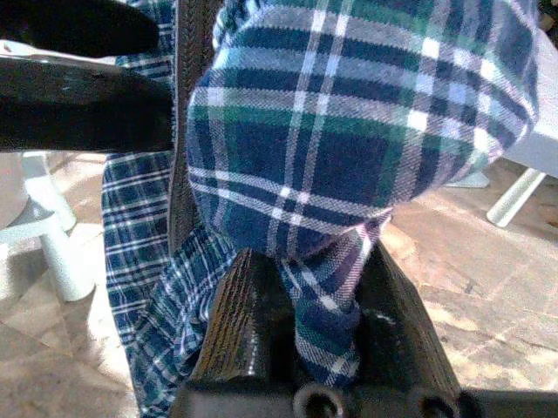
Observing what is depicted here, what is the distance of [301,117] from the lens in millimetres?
58

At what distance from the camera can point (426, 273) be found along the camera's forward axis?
112.5 centimetres

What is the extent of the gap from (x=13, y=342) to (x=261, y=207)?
39.32 inches

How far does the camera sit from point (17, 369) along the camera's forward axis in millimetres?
770

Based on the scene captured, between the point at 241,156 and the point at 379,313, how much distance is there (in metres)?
0.036

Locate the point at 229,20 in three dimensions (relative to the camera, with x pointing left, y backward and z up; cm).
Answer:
(1.0, -6.9, 3.6)

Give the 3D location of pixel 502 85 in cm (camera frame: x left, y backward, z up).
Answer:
(-3.7, -6.0, 2.0)

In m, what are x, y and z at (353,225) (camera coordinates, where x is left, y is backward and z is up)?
(-0.012, -0.058, -0.003)

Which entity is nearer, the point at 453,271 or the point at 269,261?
the point at 269,261

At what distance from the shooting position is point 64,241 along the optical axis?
767mm

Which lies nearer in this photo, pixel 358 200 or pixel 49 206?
pixel 358 200

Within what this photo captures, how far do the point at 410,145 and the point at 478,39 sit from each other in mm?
21

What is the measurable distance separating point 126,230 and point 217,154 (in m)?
0.098

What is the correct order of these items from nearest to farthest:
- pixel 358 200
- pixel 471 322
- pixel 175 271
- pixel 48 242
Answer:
1. pixel 358 200
2. pixel 175 271
3. pixel 48 242
4. pixel 471 322

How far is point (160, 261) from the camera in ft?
0.447

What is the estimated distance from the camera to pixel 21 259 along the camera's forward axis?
36.08 inches

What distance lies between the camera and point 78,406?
0.736 meters

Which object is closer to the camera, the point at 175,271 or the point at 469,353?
the point at 175,271

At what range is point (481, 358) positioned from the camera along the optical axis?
942 mm

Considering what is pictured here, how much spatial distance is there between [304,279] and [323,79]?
0.033 metres

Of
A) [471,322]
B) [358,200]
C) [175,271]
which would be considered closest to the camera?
[358,200]

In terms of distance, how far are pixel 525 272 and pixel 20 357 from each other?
1.470 metres

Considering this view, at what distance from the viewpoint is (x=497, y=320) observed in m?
1.044
